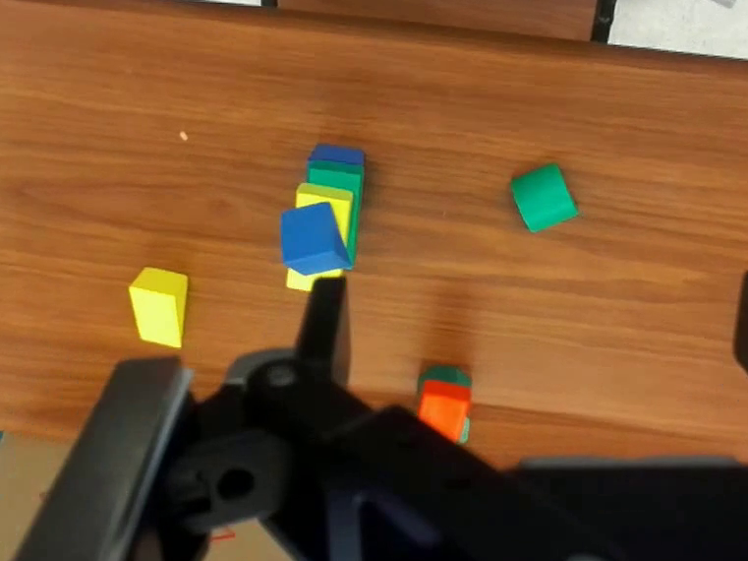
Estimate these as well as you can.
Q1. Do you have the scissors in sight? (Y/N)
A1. N

